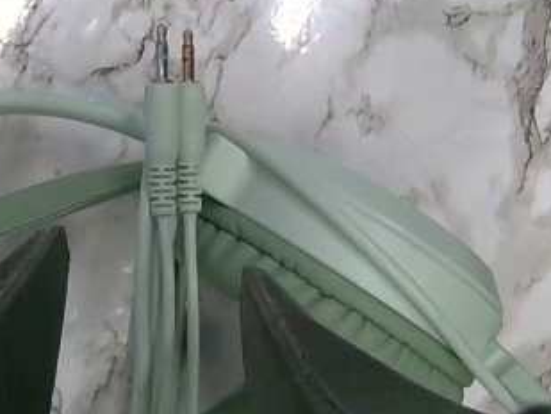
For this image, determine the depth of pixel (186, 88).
Pixel (186, 88) sits about 7.0 inches away.
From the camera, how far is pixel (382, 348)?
I'd say 7.1 inches.
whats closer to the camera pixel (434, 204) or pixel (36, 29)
pixel (36, 29)
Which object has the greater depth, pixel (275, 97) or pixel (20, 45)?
The farther one is pixel (275, 97).
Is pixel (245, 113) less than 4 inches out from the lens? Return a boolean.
false
